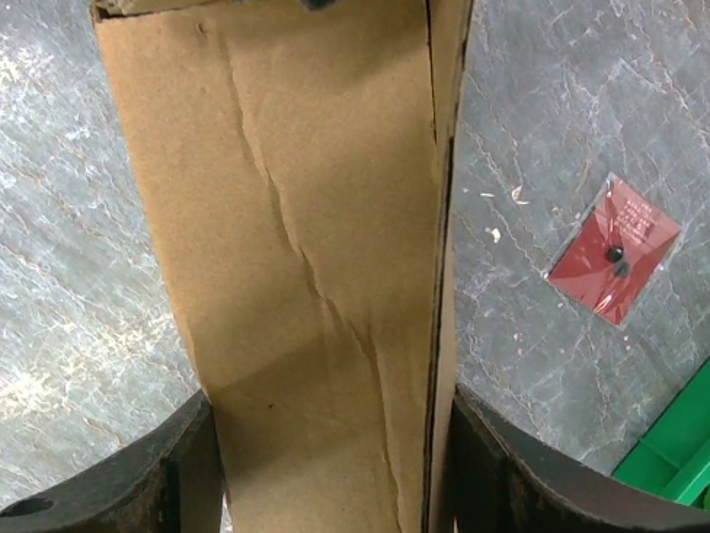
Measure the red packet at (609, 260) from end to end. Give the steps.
Actual size ≈ 6.9 cm
Edge pixels: (581, 304), (647, 202)
Size in the image = sqrt((647 - 581)^2 + (304 - 202)^2) = 121 px
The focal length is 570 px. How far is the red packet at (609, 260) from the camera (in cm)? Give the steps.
Depth = focal length * actual size / size in the image = 570 * 6.9 / 121 = 32.5 cm
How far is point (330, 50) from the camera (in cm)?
9.6
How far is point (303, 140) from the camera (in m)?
0.103
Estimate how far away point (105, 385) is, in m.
0.300
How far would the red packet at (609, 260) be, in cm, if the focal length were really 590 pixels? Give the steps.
Depth = focal length * actual size / size in the image = 590 * 6.9 / 121 = 33.6 cm
